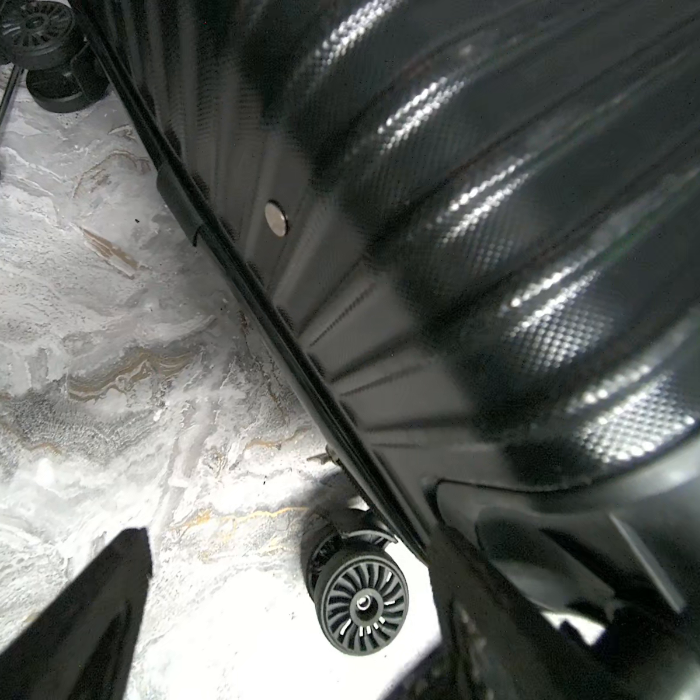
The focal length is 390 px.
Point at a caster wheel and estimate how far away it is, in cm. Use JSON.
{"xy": [361, 596], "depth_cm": 21.7}
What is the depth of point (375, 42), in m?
0.069
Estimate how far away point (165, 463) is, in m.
0.251
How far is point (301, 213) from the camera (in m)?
0.094
